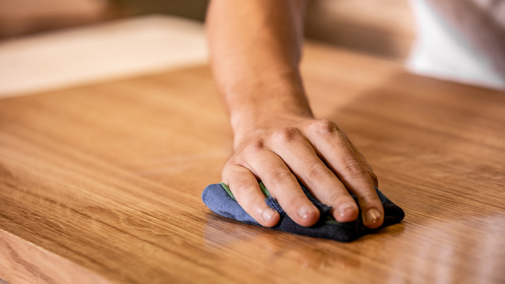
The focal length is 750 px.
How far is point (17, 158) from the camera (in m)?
0.607
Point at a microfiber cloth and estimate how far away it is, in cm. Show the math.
Position in the image: (287, 224)
Edges: (203, 201), (399, 220)
Span in the image = sqrt((399 - 203)**2 + (220 - 201)**2) = 197 px
Real span ~ 12.5 cm
Depth = focal length * real span / span in the image = 750 * 12.5 / 197 = 47.6 cm
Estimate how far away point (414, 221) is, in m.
0.491
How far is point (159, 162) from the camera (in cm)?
60.4
